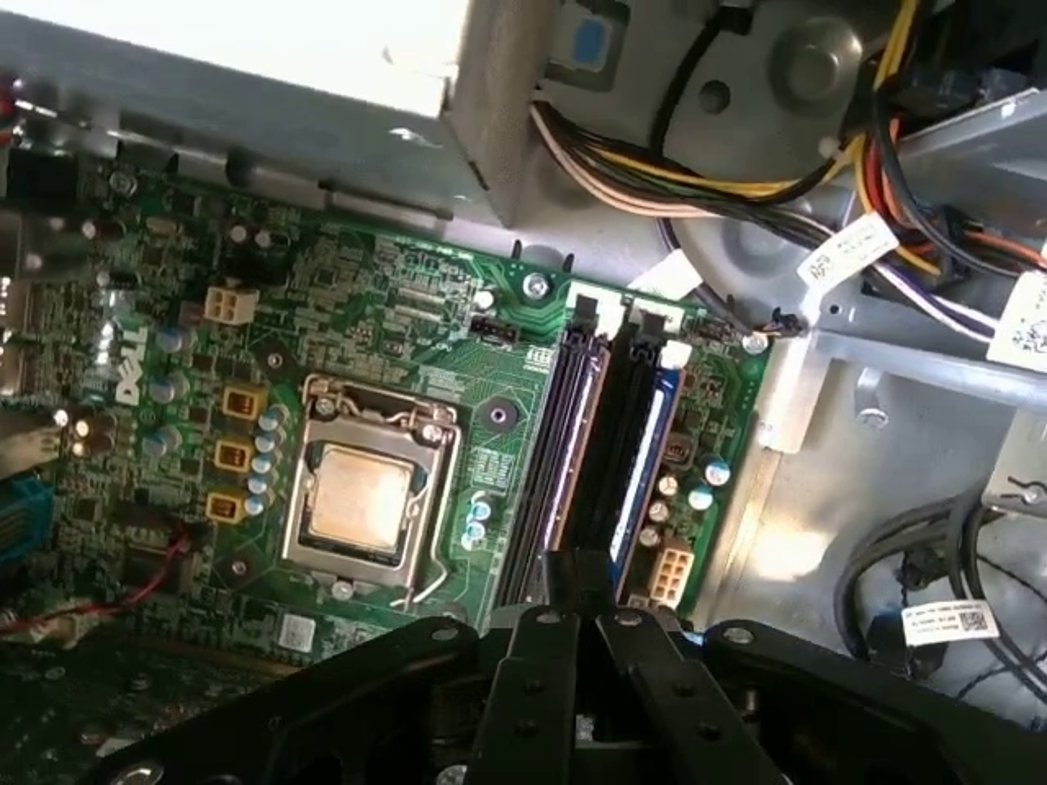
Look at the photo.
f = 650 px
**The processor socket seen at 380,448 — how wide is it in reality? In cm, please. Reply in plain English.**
Approximately 5.0 cm.

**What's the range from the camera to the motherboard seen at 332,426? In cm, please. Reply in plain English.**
Looks like 20.9 cm.

